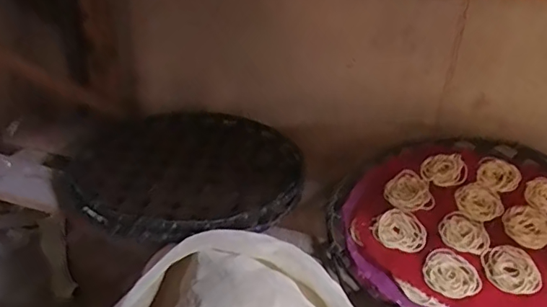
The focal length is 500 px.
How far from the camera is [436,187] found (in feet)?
2.474

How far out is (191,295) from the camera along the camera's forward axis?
0.548 meters

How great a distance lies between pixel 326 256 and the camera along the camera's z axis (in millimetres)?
661

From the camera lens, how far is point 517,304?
58.8cm

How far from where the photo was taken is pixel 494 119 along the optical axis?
3.060 feet

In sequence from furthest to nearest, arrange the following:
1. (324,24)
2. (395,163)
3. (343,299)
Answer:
1. (324,24)
2. (395,163)
3. (343,299)

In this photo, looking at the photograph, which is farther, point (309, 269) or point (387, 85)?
point (387, 85)

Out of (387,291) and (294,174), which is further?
(294,174)

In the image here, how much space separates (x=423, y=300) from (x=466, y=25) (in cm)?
53.8

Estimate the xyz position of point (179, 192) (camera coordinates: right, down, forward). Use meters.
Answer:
(-0.136, 0.056, 0.715)

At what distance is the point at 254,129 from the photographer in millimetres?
896

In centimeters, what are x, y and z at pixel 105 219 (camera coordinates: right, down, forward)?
(-21.5, 8.5, 63.7)

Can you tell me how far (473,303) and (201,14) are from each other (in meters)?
0.903

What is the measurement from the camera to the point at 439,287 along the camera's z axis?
0.605 meters

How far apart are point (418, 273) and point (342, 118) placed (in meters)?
0.497

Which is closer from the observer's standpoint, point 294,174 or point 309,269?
point 309,269

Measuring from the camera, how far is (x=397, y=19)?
94.7 cm

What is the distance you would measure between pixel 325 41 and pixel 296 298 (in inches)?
24.90

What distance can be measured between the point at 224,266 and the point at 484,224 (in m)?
0.376

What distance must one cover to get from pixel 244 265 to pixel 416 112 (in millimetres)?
588

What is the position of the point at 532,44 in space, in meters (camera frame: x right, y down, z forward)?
(0.448, -0.189, 0.859)

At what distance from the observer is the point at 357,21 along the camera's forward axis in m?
0.980

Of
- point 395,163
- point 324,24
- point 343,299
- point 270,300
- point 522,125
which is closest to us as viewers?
point 270,300
